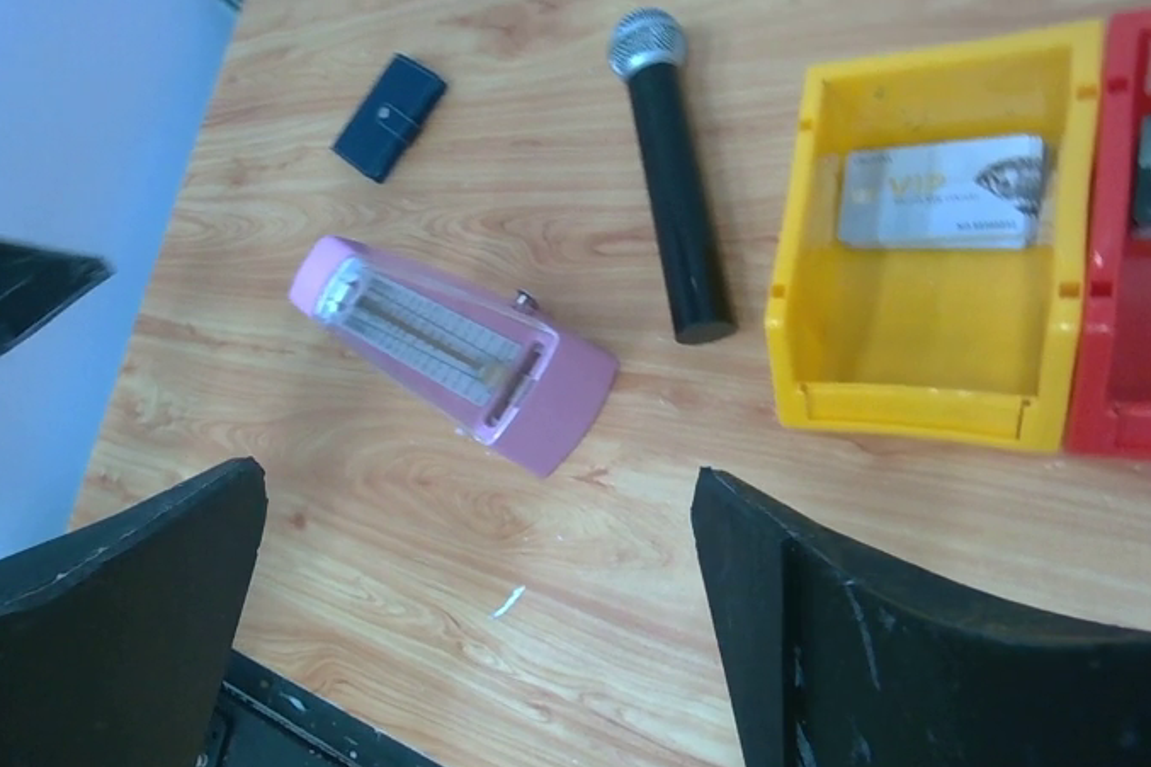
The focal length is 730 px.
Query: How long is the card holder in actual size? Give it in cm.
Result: 10.2 cm.
